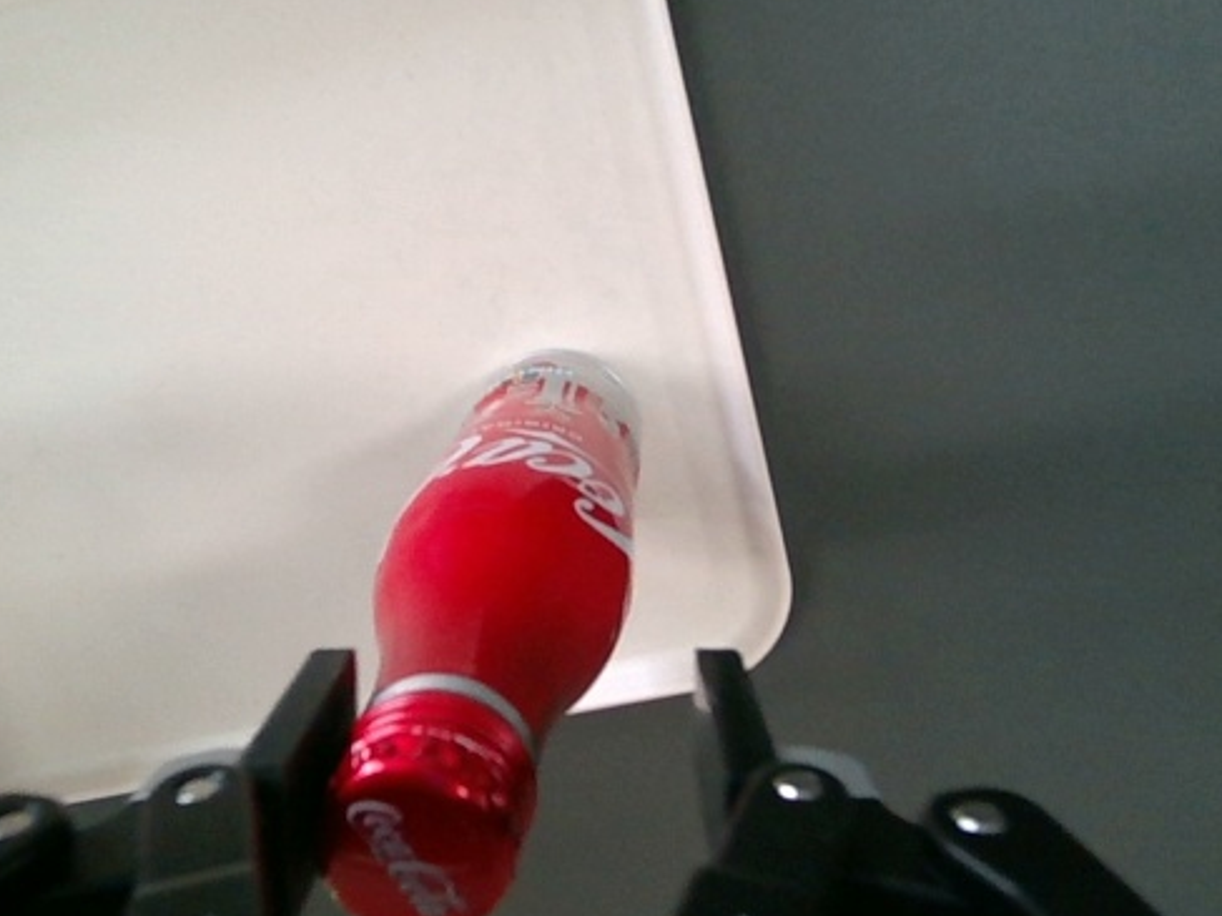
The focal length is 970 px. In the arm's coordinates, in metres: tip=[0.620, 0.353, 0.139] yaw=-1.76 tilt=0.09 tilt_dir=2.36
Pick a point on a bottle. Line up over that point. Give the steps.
Bottle: at (503, 573)
Where the gripper would land: (512, 695)
Gap right in the picture ≈ -0.001 m
Gap up in the picture ≈ 0.018 m
Picture right, in the arm's axes = (cos(yaw), sin(yaw)) = (cos(-1.76), sin(-1.76)) = (-0.188, -0.982)
Picture up, in the arm's axes = (-sin(yaw), cos(yaw)) = (0.982, -0.188)
Move = gap right * picture right + gap up * picture up = -0.001 * (-0.188, -0.982) + 0.018 * (0.982, -0.188) = (0.018, -0.002) m
Goal = tip + move = (0.620, 0.353) + (0.018, -0.002) = (0.638, 0.351) m
Distance to move = sqrt(0.018^2 + (-0.002)^2) = 0.018 m
Lined up already (within 0.02 m)? 0.018 < 0.02, so yes
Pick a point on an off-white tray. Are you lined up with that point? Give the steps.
Off-white tray: at (169, 204)
Where the gripper would land: (512, 695)
Gap right in the picture ≈ -0.116 m
Gap up in the picture ≈ 0.074 m
Picture right, in the arm's axes = (cos(yaw), sin(yaw)) = (cos(-1.76), sin(-1.76)) = (-0.188, -0.982)
Picture up, in the arm's axes = (-sin(yaw), cos(yaw)) = (0.982, -0.188)
Move = gap right * picture right + gap up * picture up = -0.116 * (-0.188, -0.982) + 0.074 * (0.982, -0.188) = (0.094, 0.100) m
Goal = tip + move = (0.620, 0.353) + (0.094, 0.100) = (0.714, 0.453) m
Distance to move = sqrt(0.094^2 + 0.100^2) = 0.137 m
Lined up (within 0.02 m)? 0.137 >= 0.02, so no
